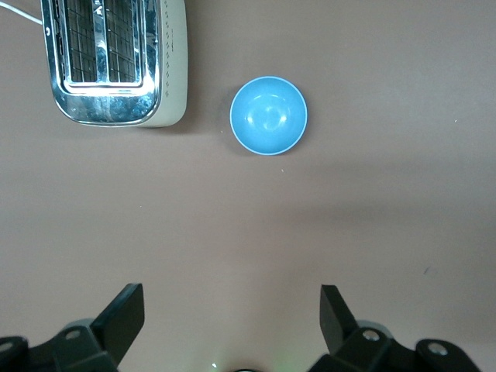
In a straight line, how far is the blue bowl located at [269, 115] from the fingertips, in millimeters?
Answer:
440
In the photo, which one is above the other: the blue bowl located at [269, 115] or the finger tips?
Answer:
the blue bowl located at [269, 115]
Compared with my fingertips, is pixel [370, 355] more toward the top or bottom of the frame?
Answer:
bottom
